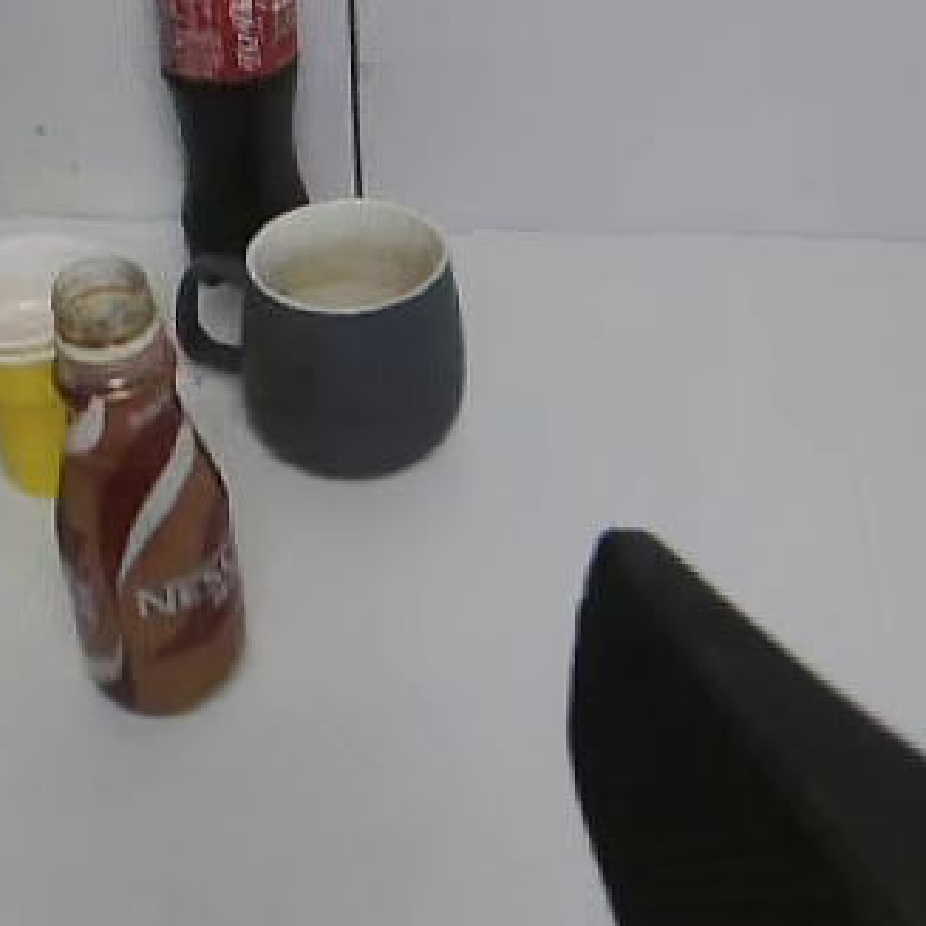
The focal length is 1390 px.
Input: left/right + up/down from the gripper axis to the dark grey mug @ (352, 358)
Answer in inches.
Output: Move 1.2 inches to the right and 5.4 inches down.
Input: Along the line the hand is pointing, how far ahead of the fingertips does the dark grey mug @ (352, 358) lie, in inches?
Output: 14.1 inches forward.
